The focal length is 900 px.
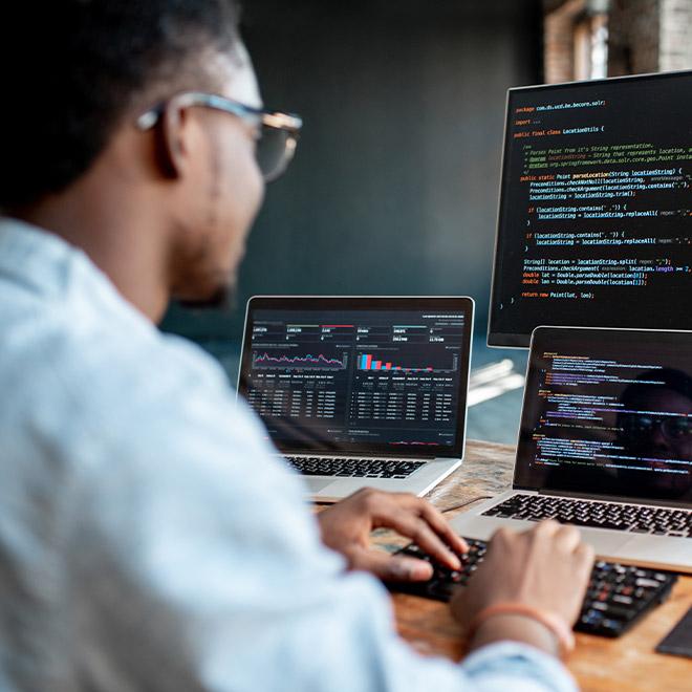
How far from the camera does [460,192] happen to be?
907 centimetres

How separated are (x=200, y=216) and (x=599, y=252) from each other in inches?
35.8

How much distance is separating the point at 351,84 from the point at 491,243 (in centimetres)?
215

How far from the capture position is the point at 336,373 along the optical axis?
1.63 meters

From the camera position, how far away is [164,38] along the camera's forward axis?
0.61 meters

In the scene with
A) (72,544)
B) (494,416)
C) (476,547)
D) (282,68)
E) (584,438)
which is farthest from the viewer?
(282,68)

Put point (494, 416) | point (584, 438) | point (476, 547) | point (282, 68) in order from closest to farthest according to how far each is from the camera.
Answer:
point (476, 547), point (584, 438), point (494, 416), point (282, 68)

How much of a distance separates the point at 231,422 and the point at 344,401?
1.12 metres

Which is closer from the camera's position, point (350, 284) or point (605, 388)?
point (605, 388)

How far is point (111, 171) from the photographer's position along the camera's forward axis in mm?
610

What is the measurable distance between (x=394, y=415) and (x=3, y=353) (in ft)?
3.72

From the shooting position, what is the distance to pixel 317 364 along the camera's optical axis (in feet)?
5.42

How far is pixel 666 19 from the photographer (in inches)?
228

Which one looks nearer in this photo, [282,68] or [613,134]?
[613,134]

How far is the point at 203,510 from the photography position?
17.6 inches

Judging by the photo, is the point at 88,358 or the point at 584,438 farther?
the point at 584,438

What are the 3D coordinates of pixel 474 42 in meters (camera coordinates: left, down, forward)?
(-1.26, -2.99, 8.91)

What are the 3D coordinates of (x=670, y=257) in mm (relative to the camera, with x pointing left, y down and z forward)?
(-490, -134, 1367)

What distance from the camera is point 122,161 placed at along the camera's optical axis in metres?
0.61

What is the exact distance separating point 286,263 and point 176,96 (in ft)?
27.5

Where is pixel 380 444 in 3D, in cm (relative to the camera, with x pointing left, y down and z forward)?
(-6, 17, 158)

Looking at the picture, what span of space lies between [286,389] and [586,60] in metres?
7.47

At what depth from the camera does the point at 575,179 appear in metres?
1.44
